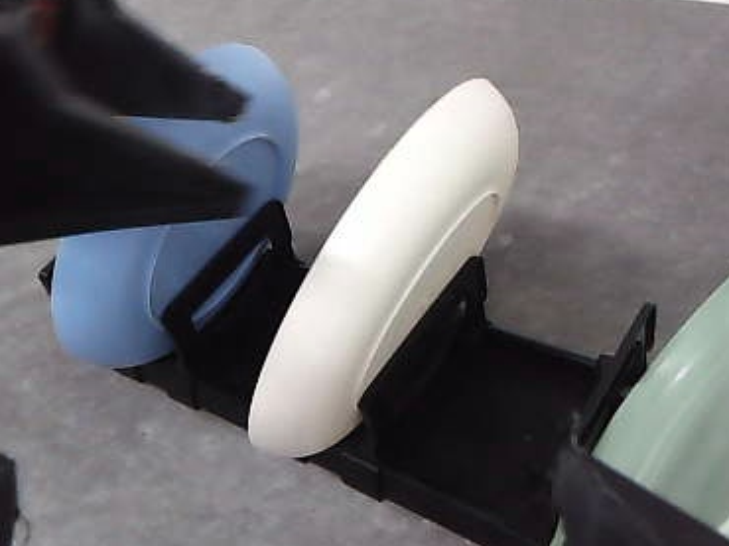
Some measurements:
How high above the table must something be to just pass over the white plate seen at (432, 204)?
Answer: about 18.9cm
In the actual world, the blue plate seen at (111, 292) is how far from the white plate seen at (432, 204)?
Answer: about 17.8cm
